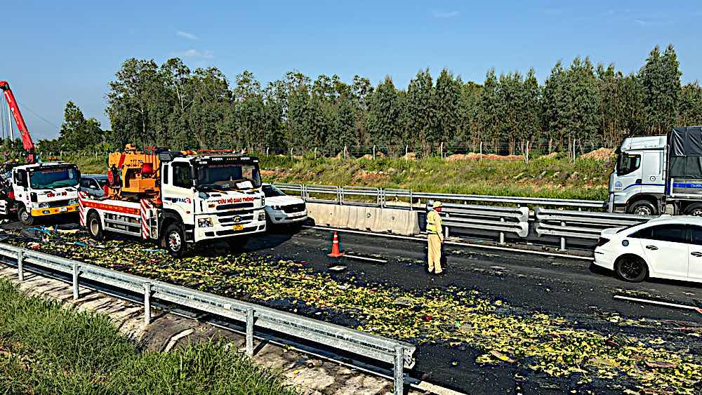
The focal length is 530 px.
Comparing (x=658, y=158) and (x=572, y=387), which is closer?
(x=572, y=387)

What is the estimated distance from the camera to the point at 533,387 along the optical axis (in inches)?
261

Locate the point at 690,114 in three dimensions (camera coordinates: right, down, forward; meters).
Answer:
(27.62, -6.80, 43.03)

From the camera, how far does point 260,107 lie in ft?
205

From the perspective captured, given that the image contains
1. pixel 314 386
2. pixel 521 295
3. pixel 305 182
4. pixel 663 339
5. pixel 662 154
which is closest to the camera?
pixel 314 386

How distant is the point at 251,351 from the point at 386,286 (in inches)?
189

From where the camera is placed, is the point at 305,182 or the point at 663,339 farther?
the point at 305,182

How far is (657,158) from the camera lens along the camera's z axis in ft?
64.8

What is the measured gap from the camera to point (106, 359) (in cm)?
729

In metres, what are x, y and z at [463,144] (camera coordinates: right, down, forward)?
(10.84, -5.13, 50.88)

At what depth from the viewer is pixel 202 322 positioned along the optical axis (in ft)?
29.1

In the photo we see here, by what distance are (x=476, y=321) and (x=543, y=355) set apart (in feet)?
5.37

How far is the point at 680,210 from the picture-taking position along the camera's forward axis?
1911cm

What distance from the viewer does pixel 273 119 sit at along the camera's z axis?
63.3 m

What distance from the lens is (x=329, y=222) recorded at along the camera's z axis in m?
21.1

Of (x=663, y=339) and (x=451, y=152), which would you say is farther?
(x=451, y=152)

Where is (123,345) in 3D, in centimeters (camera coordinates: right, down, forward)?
(-330, 215, 767)

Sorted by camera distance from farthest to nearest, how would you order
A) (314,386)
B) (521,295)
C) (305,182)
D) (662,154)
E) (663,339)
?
(305,182) → (662,154) → (521,295) → (663,339) → (314,386)

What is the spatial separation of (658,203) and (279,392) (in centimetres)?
1867

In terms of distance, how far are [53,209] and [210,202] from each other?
34.5ft

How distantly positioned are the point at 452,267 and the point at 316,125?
4518cm

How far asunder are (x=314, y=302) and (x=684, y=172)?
15.4m

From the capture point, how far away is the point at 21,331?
328 inches
